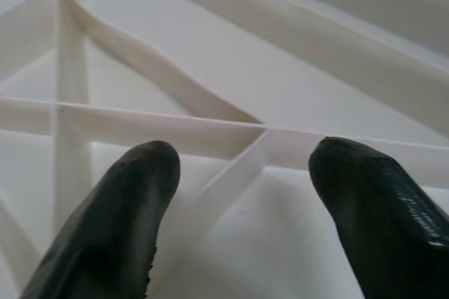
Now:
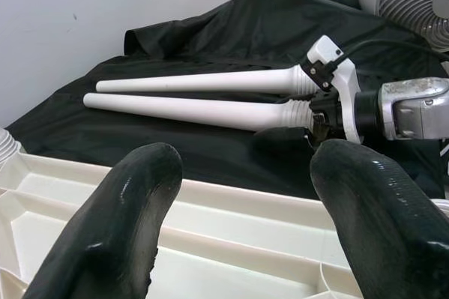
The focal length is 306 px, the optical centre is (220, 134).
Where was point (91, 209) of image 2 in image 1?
on the gripper
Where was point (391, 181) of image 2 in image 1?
on the gripper
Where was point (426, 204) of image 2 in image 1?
on the gripper
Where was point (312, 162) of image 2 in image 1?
on the gripper
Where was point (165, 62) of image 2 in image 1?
out of view
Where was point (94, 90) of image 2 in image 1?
out of view
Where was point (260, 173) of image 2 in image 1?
out of view
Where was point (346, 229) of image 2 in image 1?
on the gripper
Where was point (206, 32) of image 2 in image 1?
out of view
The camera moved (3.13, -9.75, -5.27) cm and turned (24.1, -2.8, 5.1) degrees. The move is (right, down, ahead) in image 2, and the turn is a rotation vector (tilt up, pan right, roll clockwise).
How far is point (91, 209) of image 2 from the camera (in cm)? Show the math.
Match in image 1: it moves with the camera, so can't triangulate
Estimated depth ≈ 6.4 cm
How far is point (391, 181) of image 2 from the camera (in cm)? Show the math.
Match in image 1: it moves with the camera, so can't triangulate
Estimated depth ≈ 6.7 cm
